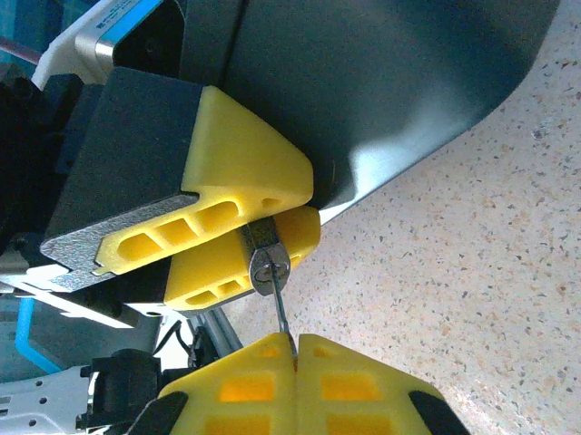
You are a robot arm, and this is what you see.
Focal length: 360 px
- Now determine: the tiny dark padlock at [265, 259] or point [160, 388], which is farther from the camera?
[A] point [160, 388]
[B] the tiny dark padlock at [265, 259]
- A
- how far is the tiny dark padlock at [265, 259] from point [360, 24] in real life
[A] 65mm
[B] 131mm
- A
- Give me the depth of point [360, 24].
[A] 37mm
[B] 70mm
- B
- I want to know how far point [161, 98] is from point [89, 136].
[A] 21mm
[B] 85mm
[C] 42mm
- A
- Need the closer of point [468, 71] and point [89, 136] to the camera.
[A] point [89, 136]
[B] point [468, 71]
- B
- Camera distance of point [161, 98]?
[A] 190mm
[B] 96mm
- B
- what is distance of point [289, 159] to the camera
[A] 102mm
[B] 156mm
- A
